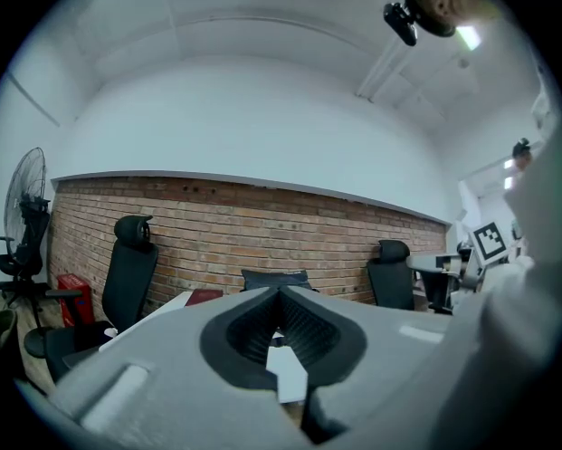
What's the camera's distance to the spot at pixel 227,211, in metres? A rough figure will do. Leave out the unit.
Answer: 0.78
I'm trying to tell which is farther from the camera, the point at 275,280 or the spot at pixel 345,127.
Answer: spot at pixel 345,127
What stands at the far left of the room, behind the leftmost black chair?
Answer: A large fan with a round cage stands behind the leftmost chair.
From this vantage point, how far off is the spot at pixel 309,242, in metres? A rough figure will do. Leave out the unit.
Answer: 0.86
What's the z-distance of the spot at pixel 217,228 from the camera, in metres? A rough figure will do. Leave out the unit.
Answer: 0.75
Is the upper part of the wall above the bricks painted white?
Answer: Yes, the wall above the bricks is white.
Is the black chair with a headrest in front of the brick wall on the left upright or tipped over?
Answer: The chair is upright.
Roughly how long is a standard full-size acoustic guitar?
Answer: About 1 metre
